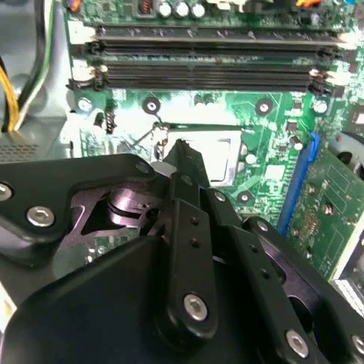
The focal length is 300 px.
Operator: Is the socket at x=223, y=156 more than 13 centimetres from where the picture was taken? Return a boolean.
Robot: True
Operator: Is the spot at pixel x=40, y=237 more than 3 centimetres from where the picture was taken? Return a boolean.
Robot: True
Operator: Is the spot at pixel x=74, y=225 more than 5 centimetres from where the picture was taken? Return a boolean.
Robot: True
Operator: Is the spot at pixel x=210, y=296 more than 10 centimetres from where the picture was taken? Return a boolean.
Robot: False
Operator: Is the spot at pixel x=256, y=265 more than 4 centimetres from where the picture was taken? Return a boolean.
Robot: True
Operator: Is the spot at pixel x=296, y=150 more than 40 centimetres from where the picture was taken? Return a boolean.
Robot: False
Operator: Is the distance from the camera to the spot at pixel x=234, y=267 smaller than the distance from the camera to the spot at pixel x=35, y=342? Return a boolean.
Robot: False
